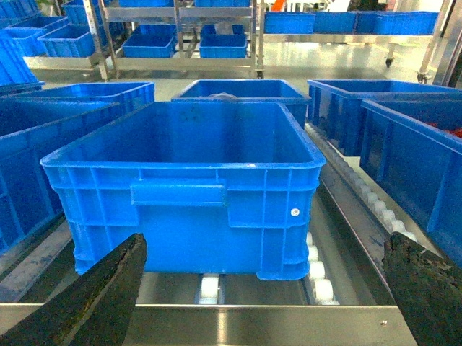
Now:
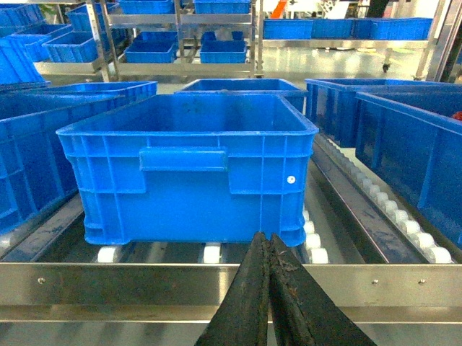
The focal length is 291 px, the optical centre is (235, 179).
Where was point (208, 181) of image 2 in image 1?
[206, 214]
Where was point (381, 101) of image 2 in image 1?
[388, 114]
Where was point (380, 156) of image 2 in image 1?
[386, 169]
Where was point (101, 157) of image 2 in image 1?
[90, 189]
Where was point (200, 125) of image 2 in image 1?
[198, 133]
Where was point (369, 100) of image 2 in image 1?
[376, 111]
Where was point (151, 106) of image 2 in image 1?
[147, 116]
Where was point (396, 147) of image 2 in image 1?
[404, 163]
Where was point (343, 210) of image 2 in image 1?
[349, 233]
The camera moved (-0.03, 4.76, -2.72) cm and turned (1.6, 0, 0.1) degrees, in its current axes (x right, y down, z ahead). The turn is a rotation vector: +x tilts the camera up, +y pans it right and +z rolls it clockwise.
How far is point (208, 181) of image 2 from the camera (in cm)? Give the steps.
In image 1: (206, 214)
Lens distortion: small
Corrected for the turn = (206, 214) rotated by (-1.6, 0, -0.1) degrees = (206, 222)
Parallax in y = 222 - 181 = 41 px
Pixels from centre = 222 - 179 = 43 px
Depth = (focal length · move down - pixels from centre · move ahead) / parallax = (291 · 4.76 - 43 · (-2.72)) / 41 = (1385.16 - (-116.96)) / 41 = 1502.12 / 41 = 36.6 cm
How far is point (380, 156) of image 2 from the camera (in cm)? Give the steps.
In image 1: (386, 169)
Lens distortion: small
Corrected for the turn = (386, 169) rotated by (-1.6, 0, -0.1) degrees = (386, 177)
Parallax in y = 177 - 156 = 21 px
Pixels from centre = 177 - 179 = -2 px
Depth = (focal length · move down - pixels from centre · move ahead) / parallax = (291 · 4.76 - (-2) · (-2.72)) / 21 = (1385.16 - 5.44) / 21 = 1379.72 / 21 = 65.7 cm
